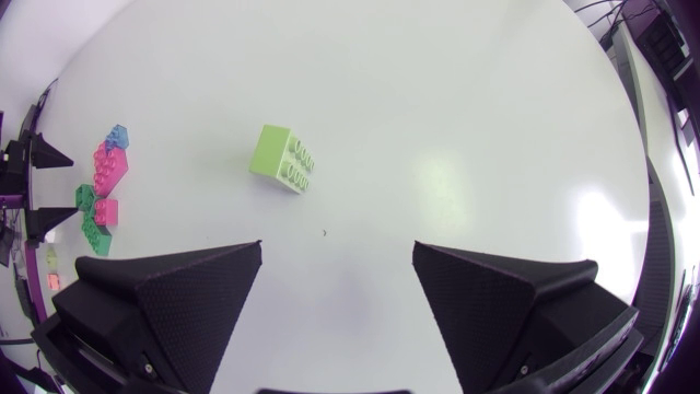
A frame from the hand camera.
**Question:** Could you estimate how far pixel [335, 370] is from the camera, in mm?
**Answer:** about 169 mm

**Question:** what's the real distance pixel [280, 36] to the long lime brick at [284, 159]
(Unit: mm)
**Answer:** about 176 mm

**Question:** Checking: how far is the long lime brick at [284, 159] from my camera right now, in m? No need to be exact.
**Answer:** about 0.14 m

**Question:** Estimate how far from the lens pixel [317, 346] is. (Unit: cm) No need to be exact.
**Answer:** about 17 cm

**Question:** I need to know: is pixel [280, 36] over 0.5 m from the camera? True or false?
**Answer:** false

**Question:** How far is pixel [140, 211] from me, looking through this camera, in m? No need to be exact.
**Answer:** about 0.21 m

